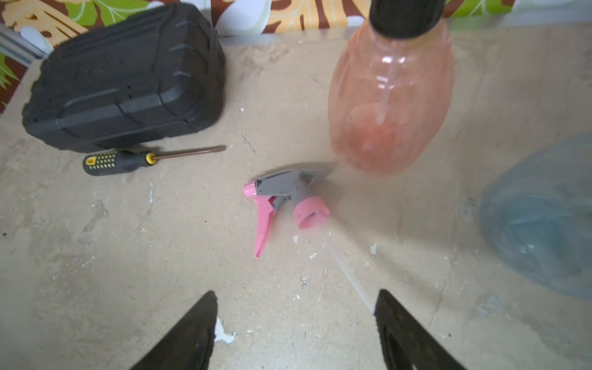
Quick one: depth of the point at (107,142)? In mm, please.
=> Approximately 267mm.
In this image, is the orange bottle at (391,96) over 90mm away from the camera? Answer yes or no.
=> Yes.
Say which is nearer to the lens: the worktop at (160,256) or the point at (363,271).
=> The point at (363,271).
